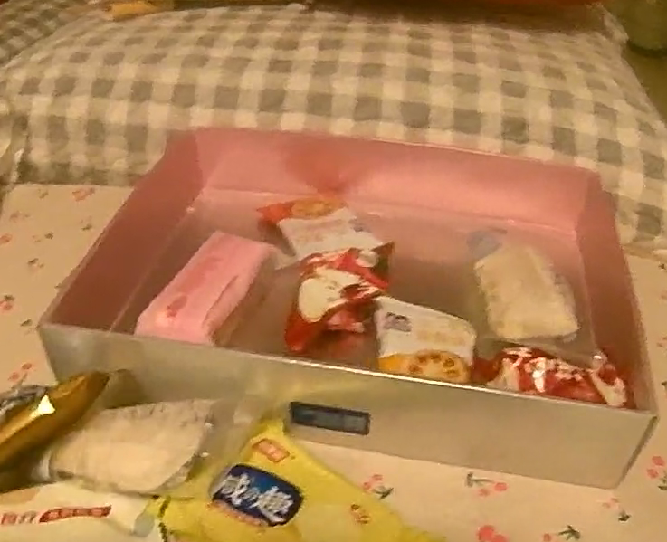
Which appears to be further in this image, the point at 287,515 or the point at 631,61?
the point at 631,61

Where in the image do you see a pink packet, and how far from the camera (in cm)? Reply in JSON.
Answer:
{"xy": [204, 296], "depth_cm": 30.1}

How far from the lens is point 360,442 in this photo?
0.861ft

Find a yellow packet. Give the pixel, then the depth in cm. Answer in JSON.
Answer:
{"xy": [300, 531], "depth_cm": 21.1}

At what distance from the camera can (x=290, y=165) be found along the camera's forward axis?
418 mm

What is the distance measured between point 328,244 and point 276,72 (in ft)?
0.484

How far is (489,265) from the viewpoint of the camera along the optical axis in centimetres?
33.6

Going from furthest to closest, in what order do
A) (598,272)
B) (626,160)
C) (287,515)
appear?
(626,160)
(598,272)
(287,515)

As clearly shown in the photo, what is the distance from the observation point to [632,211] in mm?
392

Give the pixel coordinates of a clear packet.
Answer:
(137, 454)

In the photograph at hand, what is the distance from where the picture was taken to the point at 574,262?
1.238ft

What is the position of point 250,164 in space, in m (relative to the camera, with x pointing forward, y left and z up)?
(0.422, 0.051, 0.068)

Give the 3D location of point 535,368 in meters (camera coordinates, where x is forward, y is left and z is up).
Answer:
(0.263, -0.082, -0.037)

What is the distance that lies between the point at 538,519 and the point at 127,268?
9.12 inches

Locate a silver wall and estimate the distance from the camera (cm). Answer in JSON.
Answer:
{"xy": [345, 395], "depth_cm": 25.0}

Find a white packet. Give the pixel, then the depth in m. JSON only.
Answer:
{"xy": [64, 531], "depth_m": 0.220}

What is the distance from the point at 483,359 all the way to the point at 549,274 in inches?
2.31

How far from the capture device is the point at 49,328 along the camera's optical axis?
0.261 m

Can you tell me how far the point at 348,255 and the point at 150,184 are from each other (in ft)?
0.405

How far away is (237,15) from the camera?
0.535 meters

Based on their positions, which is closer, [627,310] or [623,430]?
[623,430]

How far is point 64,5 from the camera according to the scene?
0.719 m
